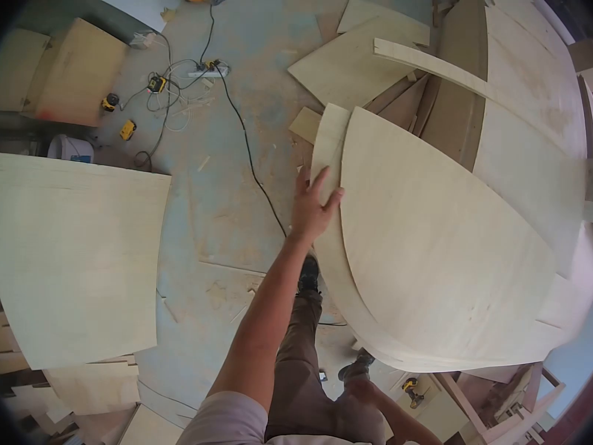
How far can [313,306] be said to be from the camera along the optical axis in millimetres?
926

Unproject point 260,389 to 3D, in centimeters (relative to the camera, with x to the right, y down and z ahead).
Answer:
(-5.5, 24.8, 27.0)

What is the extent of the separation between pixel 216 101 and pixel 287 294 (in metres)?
1.01

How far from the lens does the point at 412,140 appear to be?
46.8cm

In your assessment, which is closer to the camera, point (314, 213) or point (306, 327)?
point (314, 213)

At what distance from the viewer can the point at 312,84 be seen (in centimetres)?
93.0

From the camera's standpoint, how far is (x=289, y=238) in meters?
0.45

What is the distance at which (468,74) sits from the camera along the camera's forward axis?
453mm

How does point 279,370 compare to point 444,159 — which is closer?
point 444,159

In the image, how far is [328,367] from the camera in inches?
46.78

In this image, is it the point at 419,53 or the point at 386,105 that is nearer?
the point at 419,53

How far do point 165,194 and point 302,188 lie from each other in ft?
3.05

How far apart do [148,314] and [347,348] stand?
1280 millimetres

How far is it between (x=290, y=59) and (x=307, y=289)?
3.737 feet

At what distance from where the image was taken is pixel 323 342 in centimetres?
118.7

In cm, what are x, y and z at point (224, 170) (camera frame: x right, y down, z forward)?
(-34.5, -25.0, 104.1)

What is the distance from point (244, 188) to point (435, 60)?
3.110ft

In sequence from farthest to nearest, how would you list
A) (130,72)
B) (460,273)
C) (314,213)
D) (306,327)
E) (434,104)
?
1. (130,72)
2. (434,104)
3. (306,327)
4. (460,273)
5. (314,213)

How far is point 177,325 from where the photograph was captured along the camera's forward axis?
1.22 metres

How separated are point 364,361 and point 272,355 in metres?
1.04

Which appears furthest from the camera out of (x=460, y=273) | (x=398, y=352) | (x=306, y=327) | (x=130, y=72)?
(x=130, y=72)

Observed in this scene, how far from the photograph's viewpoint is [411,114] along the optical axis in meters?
0.94

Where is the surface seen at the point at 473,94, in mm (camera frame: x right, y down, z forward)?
(655, -473, 552)
